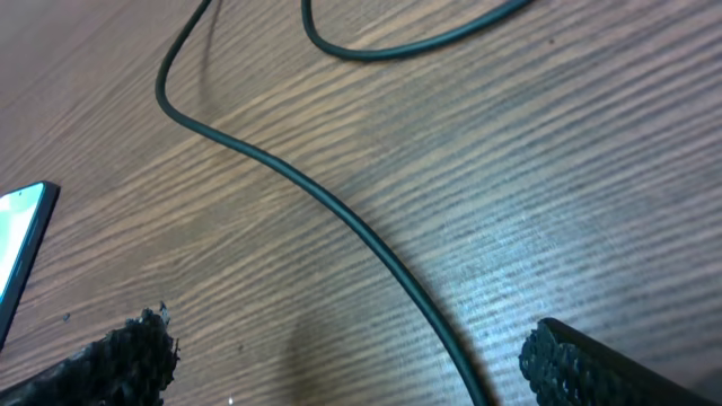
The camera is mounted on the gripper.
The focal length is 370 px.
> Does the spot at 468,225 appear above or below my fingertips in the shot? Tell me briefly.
In the shot, the spot at 468,225 is above the fingertips.
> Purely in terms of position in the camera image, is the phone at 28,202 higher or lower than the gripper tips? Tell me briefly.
In the camera image, the phone at 28,202 appears higher than the gripper tips.
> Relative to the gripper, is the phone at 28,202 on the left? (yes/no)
yes
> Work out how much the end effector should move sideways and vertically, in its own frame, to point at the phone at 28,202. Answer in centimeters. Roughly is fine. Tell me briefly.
It's 24 cm to the left and 4 cm down.
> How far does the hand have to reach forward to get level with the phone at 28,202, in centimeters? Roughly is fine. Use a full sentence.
For the fingertips to be even with the phone at 28,202, the arm must advance 16 cm.
